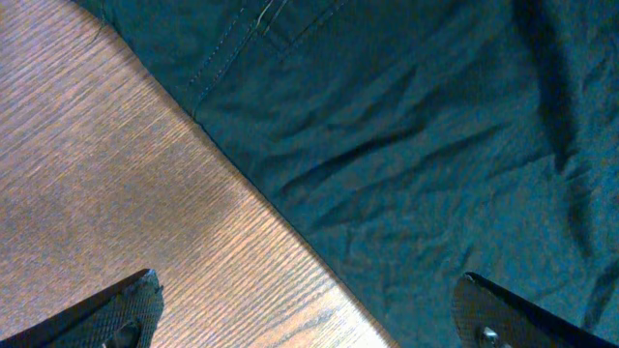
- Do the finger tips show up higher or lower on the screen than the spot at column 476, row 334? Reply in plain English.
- In the picture, the finger tips appear higher than the spot at column 476, row 334.
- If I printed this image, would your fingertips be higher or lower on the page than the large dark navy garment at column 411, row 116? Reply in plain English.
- In the image, the fingertips appear lower than the large dark navy garment at column 411, row 116.
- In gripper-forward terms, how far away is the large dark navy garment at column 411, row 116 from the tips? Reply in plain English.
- Depth-wise, along the approach, the large dark navy garment at column 411, row 116 lies in front of the fingers by 13.1 centimetres.
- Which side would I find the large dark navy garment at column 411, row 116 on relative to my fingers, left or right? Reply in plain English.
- To center on the large dark navy garment at column 411, row 116, the arm must translate right.
